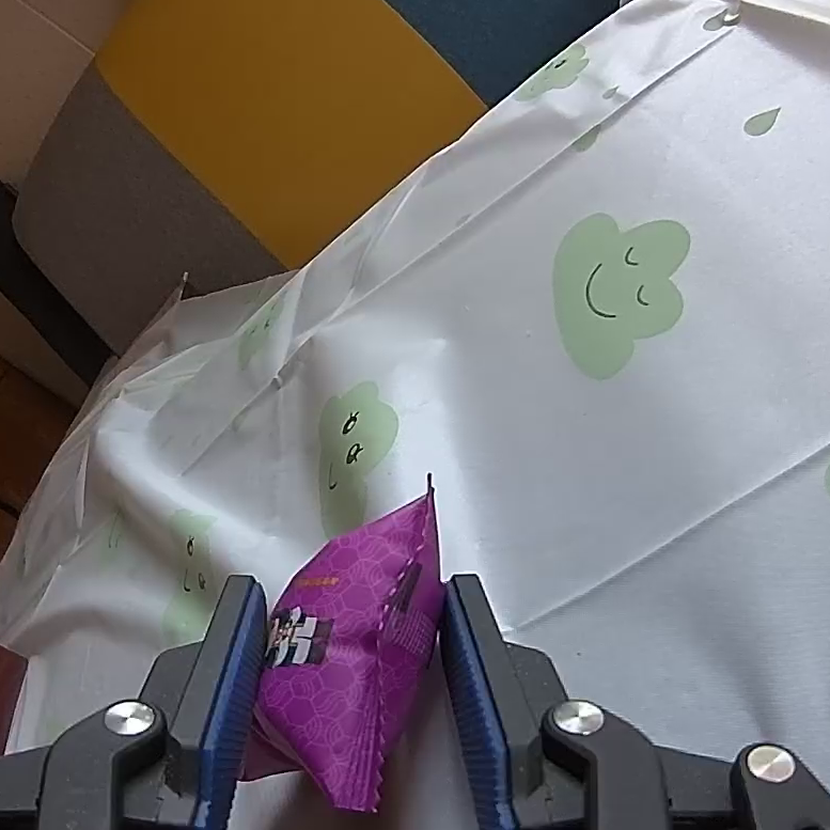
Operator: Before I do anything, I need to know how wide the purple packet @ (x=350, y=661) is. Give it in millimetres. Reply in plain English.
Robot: From the image, the width of the purple packet @ (x=350, y=661) is estimated at 31 mm.
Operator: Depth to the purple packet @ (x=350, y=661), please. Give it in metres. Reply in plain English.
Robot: The z-distance from the camera to the purple packet @ (x=350, y=661) is 0.103 m.
